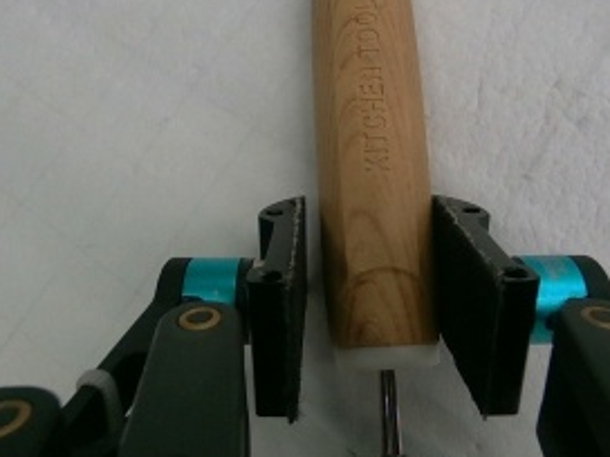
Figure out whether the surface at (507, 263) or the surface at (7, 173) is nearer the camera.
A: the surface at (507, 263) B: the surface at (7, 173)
A
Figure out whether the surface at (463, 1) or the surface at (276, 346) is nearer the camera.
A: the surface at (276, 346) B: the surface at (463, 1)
A
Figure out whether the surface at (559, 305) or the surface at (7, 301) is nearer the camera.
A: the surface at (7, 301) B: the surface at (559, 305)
B
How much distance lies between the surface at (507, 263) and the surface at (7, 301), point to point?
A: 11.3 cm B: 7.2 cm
A
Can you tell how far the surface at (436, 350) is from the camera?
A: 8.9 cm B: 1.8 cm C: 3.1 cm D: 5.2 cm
A
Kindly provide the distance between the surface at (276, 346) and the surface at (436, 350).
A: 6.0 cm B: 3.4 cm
B
